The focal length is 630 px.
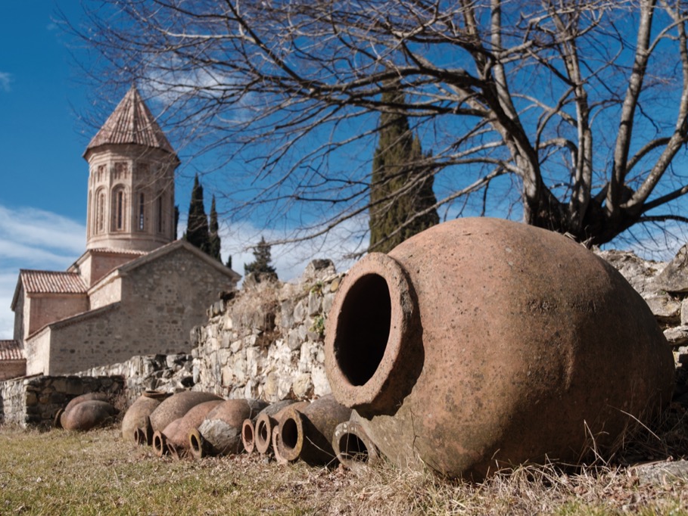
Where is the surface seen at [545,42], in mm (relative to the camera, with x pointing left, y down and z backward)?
(-2394, -2559, -7413)

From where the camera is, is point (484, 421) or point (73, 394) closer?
point (484, 421)

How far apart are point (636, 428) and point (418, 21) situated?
4.36 m

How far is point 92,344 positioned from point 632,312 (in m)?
20.4

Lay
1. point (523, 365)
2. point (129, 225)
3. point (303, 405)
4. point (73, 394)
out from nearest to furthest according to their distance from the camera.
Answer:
point (523, 365) → point (303, 405) → point (73, 394) → point (129, 225)

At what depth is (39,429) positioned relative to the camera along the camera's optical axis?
11126 millimetres

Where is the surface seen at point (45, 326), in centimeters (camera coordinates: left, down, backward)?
(970, 223, -2044)

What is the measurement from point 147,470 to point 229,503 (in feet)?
6.07

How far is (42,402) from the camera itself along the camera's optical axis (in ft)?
38.1

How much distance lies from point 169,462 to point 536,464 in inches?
146

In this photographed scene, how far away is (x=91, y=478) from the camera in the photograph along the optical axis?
5.11 metres

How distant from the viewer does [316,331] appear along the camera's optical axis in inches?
268

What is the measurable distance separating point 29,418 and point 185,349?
1146 centimetres

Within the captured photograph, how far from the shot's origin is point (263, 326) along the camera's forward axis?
8066mm

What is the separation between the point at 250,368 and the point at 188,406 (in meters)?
1.56

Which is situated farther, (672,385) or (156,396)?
(156,396)

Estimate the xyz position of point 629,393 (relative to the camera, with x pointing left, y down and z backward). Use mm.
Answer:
(-1467, 699, -3202)

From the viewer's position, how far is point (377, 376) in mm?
3229

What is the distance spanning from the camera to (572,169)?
9.89 m

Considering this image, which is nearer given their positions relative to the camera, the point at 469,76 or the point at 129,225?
the point at 469,76

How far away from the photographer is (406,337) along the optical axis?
10.3 ft

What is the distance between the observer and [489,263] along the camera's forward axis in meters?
3.22

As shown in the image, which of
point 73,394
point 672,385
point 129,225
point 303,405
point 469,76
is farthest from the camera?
point 129,225
